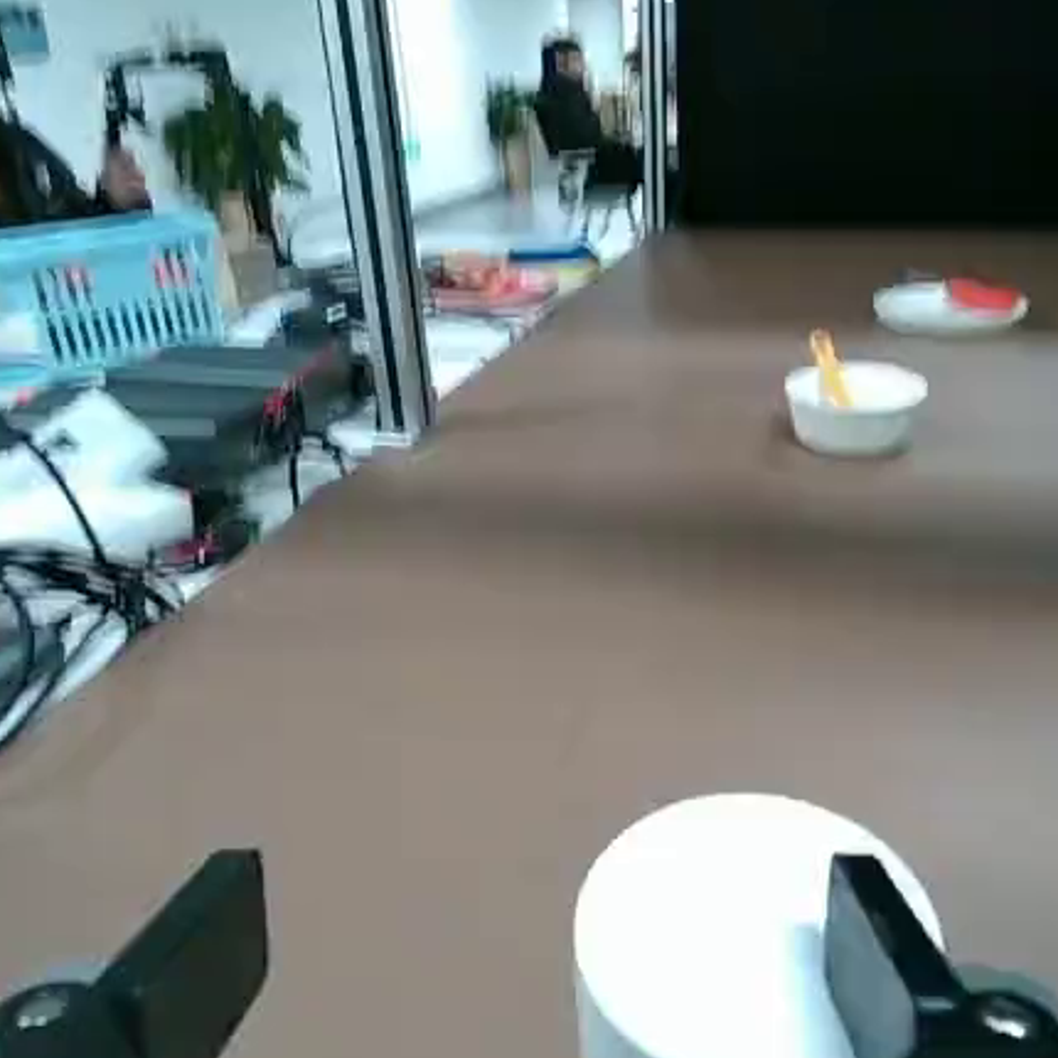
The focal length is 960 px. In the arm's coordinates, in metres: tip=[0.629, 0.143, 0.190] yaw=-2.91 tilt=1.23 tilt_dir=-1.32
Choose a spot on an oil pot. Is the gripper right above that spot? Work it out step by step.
Oil pot: at (734, 963)
Where the gripper would land: (557, 907)
Error right in the image ≈ 0.029 m
Error up in the image ≈ -0.013 m
Image right, in the arm's axes = (cos(yaw), sin(yaw)) = (cos(-2.91), sin(-2.91)) = (-0.973, -0.230)
Image up, in the arm's axes = (-sin(yaw), cos(yaw)) = (0.230, -0.973)
Move = error right × image right + error up × image up = 0.029 × (-0.973, -0.230) + (-0.013) × (0.230, -0.973) = (-0.031, 0.006) m
Target = tip + move = (0.629, 0.143) + (-0.031, 0.006) = (0.598, 0.149) m
Length of the move = √((-0.031)² + 0.006²) = 0.032 m
Lined up (within 0.02 m)? 0.032 ≥ 0.02, so no
